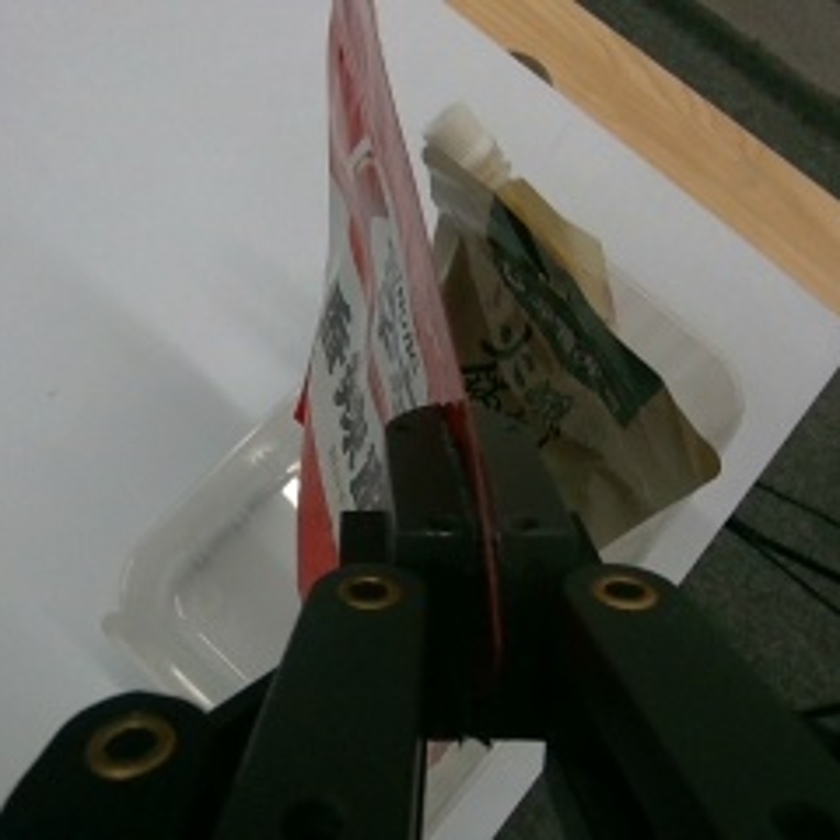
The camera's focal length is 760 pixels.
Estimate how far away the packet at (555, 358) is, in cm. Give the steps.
Physical span: about 14.7 cm
Opposite edges: (427, 129), (646, 520)
Apparent span = sqrt((646 - 427)^2 + (520 - 129)^2) = 448 px
Depth = focal length * physical span / apparent span = 760 * 14.7 / 448 = 24.9 cm
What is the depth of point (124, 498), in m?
0.35
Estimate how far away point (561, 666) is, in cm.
7.3
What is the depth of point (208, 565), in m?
0.34
